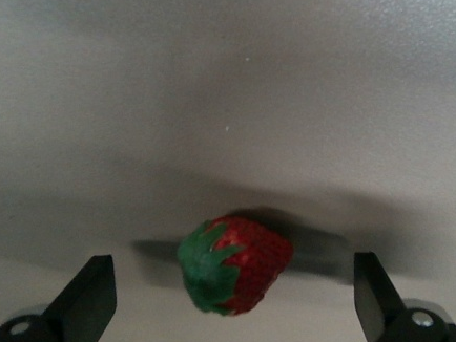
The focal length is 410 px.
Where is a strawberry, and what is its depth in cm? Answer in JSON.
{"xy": [232, 258], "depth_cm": 12.8}
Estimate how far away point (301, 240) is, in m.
0.141
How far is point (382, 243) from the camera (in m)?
0.140
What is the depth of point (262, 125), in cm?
12.5
